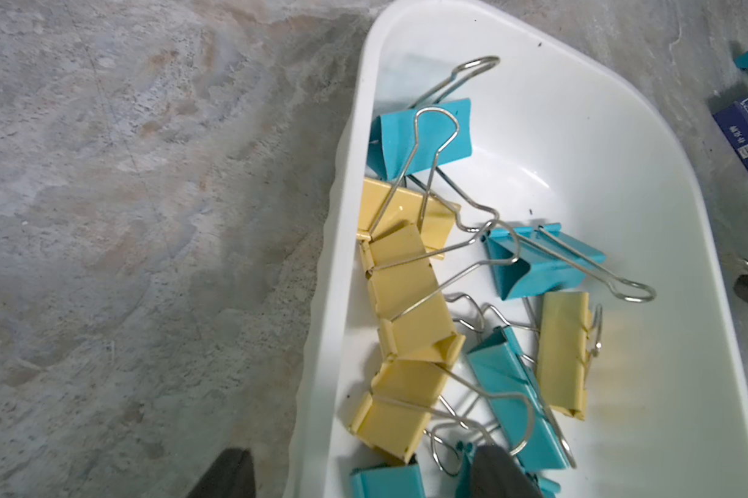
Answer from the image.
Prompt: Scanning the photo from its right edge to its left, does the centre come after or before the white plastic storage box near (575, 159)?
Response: After.

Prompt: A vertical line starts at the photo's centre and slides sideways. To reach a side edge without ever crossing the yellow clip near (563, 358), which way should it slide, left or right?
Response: Left.

